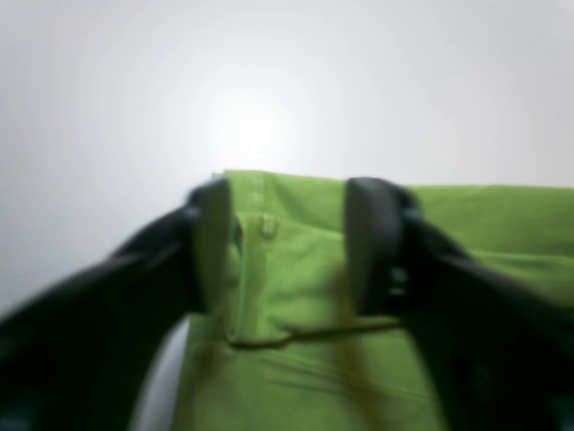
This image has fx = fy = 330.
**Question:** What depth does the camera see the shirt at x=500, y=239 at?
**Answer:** 158 millimetres

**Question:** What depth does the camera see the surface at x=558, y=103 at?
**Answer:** 208 millimetres

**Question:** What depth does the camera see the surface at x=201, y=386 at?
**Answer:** 134 millimetres

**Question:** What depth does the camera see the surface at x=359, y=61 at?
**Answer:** 205 millimetres

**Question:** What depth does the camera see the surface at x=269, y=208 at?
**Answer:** 151 millimetres

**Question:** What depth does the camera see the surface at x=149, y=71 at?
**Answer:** 193 millimetres

